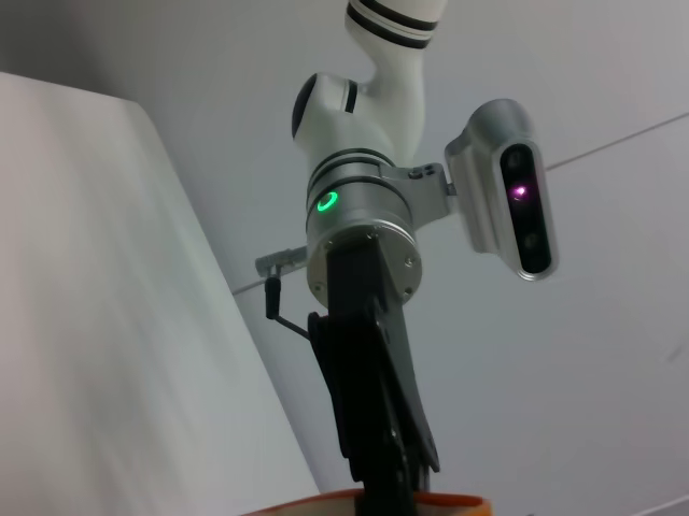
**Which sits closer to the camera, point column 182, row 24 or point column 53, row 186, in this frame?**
point column 53, row 186

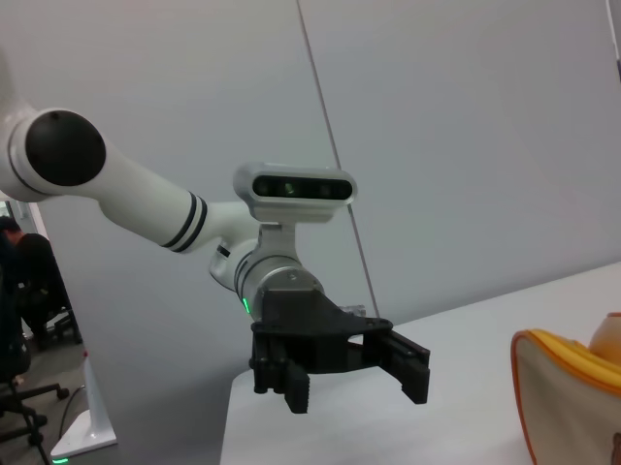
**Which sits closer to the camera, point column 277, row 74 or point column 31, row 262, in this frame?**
point column 277, row 74

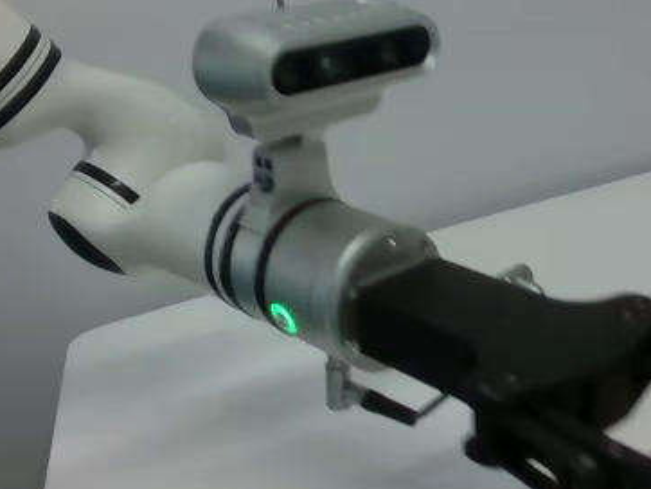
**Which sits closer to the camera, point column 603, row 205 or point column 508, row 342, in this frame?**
point column 508, row 342

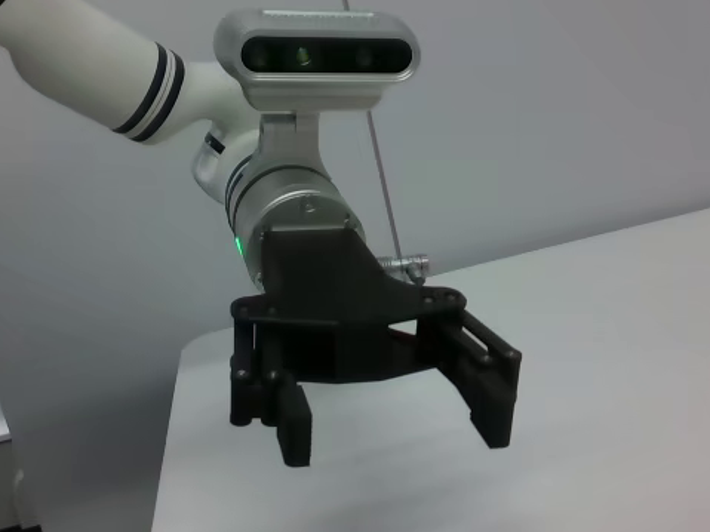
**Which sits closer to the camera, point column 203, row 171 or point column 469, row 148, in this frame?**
point column 203, row 171

